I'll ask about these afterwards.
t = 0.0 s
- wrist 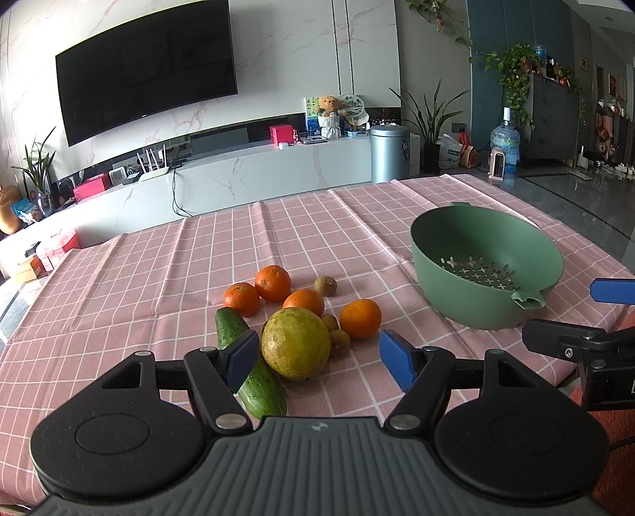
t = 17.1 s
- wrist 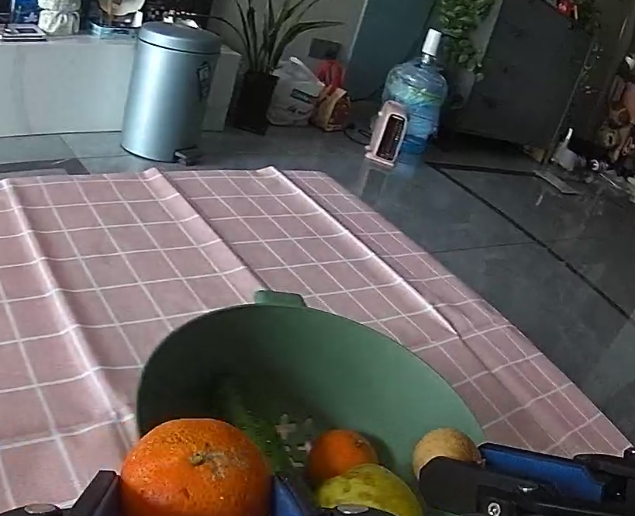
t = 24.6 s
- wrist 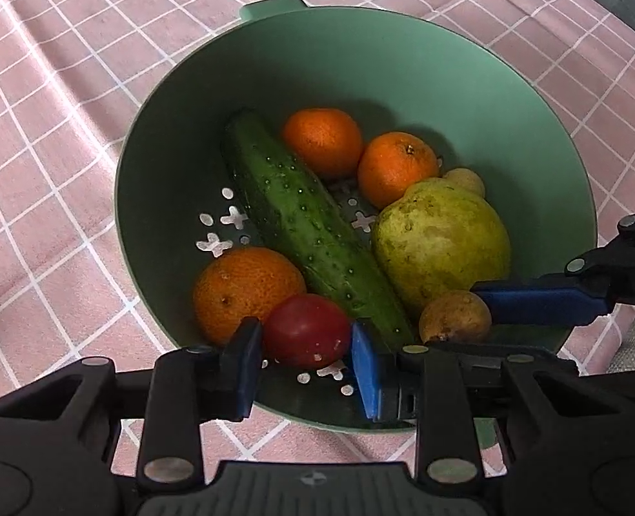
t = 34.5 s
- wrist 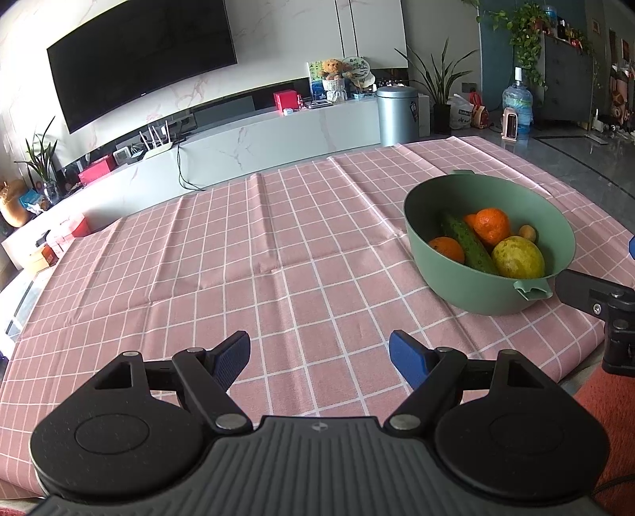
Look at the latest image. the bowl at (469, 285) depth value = 23 cm
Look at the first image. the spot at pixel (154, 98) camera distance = 138 cm
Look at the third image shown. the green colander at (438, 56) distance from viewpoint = 23 cm
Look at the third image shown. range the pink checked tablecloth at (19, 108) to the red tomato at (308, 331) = 28 cm
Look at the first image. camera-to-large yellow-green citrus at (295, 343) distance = 24 cm
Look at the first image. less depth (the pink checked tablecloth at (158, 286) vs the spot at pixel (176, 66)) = the pink checked tablecloth at (158, 286)
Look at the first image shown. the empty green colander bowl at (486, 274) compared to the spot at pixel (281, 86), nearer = the empty green colander bowl at (486, 274)
